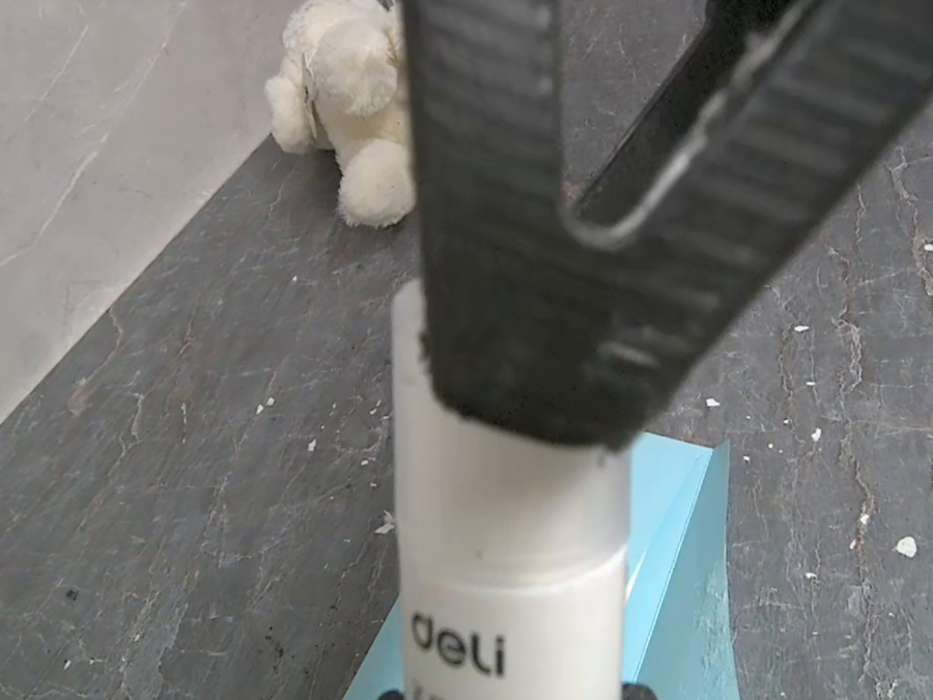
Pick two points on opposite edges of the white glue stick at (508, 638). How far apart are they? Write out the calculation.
True size ≈ 2.3 cm
Endpoints: (401, 640), (623, 636)
Apparent size = √((623 − 401)² + (640 − 636)²) = 222 px
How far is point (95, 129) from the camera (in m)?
0.554
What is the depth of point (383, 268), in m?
0.471
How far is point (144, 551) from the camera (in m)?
0.372
